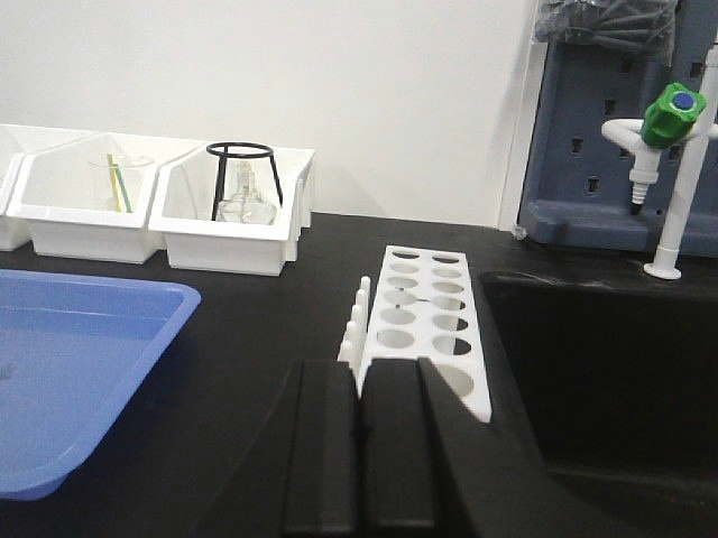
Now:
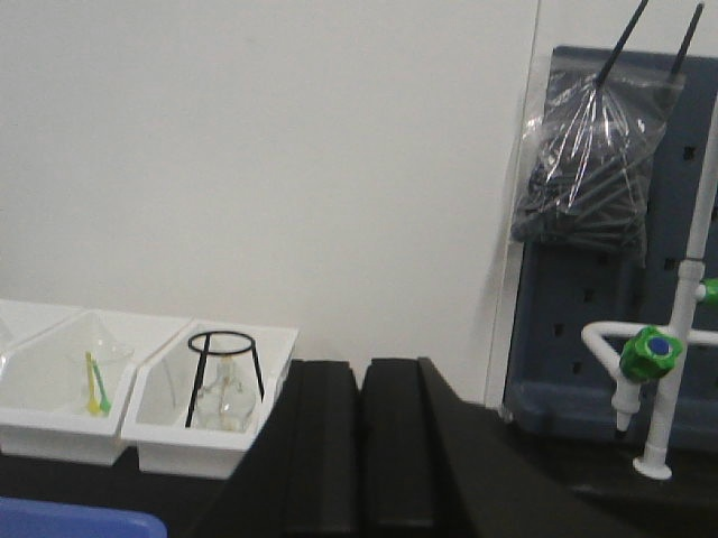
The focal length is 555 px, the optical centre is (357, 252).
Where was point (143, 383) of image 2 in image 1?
[165, 181]
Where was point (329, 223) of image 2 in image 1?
[341, 39]
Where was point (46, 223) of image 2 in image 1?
[50, 48]
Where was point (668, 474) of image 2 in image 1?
[677, 275]
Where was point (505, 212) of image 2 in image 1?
[526, 22]
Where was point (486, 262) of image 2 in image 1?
[505, 78]
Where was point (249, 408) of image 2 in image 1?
[271, 217]
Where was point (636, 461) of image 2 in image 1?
[647, 265]
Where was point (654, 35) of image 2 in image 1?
out of view
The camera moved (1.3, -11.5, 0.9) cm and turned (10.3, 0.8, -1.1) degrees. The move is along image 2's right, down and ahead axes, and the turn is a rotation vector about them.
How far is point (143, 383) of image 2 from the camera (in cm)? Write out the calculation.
Same point in image 1: (165, 181)
Lens distortion: small
Corrected for the turn = (165, 181) rotated by (-10.3, -0.8, 1.1) degrees = (158, 277)
Parallax in y = 277 − 383 = -106 px
Pixels from centre = 277 − 252 = 25 px
Depth = (focal length × move down − pixels from centre × move ahead) ÷ parallax = (555 × (-11.5) − 25 × 0.9) ÷ (-106) = (-6382.5 − 22.5) ÷ (-106) = -6405 ÷ (-106) = 60.4 cm
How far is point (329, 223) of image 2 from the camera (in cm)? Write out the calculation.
Same point in image 1: (341, 39)
Lens distortion: small
Corrected for the turn = (341, 39) rotated by (-10.3, -0.8, 1.1) degrees = (337, 147)
Parallax in y = 147 − 223 = -76 px
Pixels from centre = 147 − 252 = -105 px
Depth = (focal length × move down − pixels from centre × move ahead) ÷ parallax = (555 × (-11.5) − (-105) × 0.9) ÷ (-76) = (-6382.5 − (-94.5)) ÷ (-76) = -6288 ÷ (-76) = 82.7 cm
